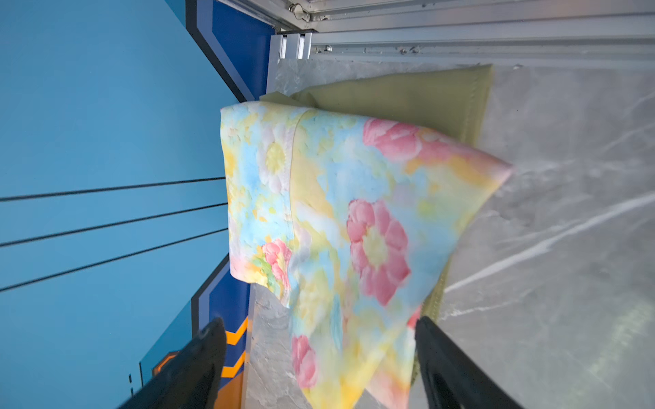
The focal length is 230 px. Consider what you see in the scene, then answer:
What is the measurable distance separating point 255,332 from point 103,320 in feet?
0.652

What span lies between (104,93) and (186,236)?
0.528ft

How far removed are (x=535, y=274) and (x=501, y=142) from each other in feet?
0.260

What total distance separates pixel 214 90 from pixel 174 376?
0.265 m

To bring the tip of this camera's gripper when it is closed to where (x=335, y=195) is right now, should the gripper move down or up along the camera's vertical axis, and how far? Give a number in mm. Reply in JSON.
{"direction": "up", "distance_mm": 52}

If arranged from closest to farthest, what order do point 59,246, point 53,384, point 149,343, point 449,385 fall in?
point 449,385 → point 59,246 → point 53,384 → point 149,343

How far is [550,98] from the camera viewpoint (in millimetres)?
126

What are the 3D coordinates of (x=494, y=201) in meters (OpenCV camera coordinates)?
(0.113, 0.002, 0.149)

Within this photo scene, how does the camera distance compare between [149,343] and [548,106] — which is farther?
[149,343]

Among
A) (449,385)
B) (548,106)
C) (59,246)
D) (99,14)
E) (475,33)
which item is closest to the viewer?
(449,385)

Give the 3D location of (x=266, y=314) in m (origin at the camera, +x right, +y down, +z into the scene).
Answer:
(-0.080, 0.165, 0.347)

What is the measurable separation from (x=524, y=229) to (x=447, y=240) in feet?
0.222

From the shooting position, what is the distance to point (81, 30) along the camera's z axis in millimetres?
175

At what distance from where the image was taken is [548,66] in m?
0.125

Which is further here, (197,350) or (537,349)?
(537,349)

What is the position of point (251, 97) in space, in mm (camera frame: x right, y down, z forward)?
(-88, -122, 296)

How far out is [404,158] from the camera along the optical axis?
124 millimetres

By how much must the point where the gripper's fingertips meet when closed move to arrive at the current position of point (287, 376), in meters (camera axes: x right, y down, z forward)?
(-0.047, 0.193, 0.240)

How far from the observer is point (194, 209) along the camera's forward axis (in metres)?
0.289

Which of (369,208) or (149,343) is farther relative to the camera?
(149,343)

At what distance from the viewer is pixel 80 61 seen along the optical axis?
180 mm

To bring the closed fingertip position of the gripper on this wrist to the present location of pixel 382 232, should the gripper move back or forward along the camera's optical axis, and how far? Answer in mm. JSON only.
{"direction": "forward", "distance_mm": 40}

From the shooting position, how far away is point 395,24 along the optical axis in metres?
0.204

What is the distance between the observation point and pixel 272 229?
0.667 ft

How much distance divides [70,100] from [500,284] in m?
0.345

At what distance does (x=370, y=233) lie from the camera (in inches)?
5.52

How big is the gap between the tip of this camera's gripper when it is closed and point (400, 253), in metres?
0.061
